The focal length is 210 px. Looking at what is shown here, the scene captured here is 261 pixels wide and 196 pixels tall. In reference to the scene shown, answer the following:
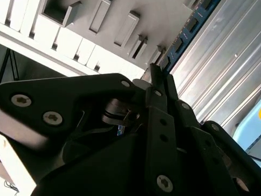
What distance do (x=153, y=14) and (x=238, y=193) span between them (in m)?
0.30

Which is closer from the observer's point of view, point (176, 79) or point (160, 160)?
point (160, 160)

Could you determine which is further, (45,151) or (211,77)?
(211,77)

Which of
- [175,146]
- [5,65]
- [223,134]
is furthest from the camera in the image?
[5,65]

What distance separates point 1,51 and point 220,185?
146.4 cm

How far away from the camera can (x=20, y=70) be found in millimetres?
1313

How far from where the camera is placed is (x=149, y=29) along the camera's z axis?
33.8cm

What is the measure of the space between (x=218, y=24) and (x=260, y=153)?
28.2 centimetres

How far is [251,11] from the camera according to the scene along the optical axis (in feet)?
1.04

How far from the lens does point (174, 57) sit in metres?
0.16

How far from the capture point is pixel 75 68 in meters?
0.40

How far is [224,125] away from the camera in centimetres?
43.4

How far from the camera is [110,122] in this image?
11.3 cm

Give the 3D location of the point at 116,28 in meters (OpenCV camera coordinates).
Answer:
(-0.022, -0.111, 0.340)

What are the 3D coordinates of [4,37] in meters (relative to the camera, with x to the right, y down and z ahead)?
(-0.212, -0.103, 0.369)

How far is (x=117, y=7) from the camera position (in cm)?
32.3

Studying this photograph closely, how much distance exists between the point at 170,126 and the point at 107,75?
0.04 meters

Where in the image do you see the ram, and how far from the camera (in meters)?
(194, 19), 0.144 meters
